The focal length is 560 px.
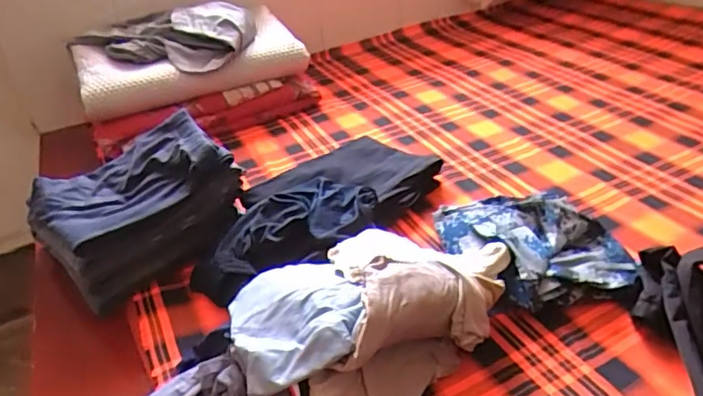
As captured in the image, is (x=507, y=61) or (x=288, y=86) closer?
(x=288, y=86)

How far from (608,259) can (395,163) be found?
0.435 meters

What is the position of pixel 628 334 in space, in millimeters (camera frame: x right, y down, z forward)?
(383, 188, 770)

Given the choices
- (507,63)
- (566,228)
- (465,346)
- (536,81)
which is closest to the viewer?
(465,346)

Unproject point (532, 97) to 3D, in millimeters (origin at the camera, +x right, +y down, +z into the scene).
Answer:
(458, -253, 1409)

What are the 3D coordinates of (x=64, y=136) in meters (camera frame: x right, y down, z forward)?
(-0.773, -0.164, 1.496)

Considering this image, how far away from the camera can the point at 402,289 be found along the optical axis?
69.1cm

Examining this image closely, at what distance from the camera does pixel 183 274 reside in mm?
948

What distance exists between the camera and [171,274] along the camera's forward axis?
92.6 cm

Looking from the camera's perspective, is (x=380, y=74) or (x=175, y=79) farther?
(x=380, y=74)

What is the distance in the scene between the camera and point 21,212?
5.231ft

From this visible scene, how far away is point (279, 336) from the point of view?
69.8 cm

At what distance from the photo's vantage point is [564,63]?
154.6 cm

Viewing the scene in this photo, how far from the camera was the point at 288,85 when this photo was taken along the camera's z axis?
144.0 centimetres

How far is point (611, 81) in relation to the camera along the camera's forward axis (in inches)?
56.48

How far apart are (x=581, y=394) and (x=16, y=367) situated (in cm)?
154.5

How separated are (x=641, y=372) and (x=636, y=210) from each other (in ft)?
1.211

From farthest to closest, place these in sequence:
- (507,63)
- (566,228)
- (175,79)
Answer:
(507,63), (175,79), (566,228)

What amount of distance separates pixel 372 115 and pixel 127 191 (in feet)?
2.150

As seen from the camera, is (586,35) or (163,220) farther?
(586,35)

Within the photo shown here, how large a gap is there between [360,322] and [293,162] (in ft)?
2.039

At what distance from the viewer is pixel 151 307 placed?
0.896 m

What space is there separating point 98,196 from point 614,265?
0.860 meters
